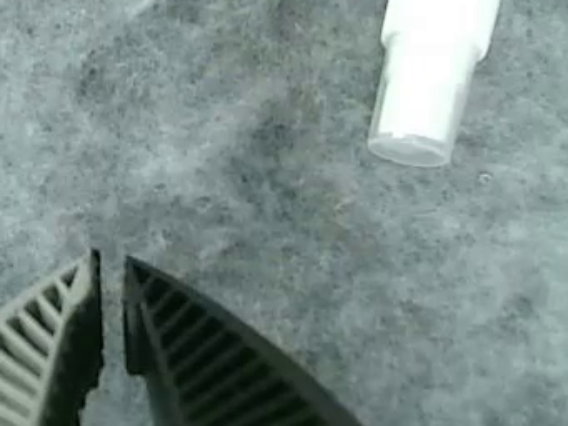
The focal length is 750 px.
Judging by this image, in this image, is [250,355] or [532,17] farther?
[532,17]

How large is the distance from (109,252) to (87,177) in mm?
16

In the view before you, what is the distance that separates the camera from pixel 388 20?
163 mm

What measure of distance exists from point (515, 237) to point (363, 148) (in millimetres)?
36

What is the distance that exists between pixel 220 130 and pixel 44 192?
39 millimetres

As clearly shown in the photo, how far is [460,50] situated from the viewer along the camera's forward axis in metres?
0.157

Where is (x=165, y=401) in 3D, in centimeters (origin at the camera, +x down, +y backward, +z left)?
(2.6, -10.1, 1.6)

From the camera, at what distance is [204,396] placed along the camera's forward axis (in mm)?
99

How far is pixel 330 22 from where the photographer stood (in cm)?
16.6

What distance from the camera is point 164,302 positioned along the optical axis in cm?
12.3

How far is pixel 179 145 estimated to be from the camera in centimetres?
15.4

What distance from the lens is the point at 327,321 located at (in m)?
0.155

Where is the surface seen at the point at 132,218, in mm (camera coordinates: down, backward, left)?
(1, -148, 30)

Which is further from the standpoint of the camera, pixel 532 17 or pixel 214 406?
pixel 532 17

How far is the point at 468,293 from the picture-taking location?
16.1cm

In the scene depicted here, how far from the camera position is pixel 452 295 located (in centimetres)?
16.0

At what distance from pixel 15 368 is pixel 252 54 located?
8.8cm

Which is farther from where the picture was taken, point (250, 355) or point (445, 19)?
point (445, 19)

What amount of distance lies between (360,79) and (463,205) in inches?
1.36

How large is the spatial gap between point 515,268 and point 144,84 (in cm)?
8.6

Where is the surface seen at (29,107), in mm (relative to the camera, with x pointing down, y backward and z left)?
(-22, -150, 53)
